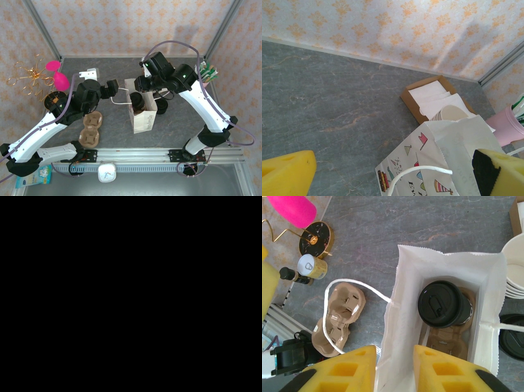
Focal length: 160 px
Only counting the approach direction, the white paper bag near 405,277 is forward of the fingertip plane by 13.5 centimeters.
To reach the white paper bag near 405,277, the hand has to go right.
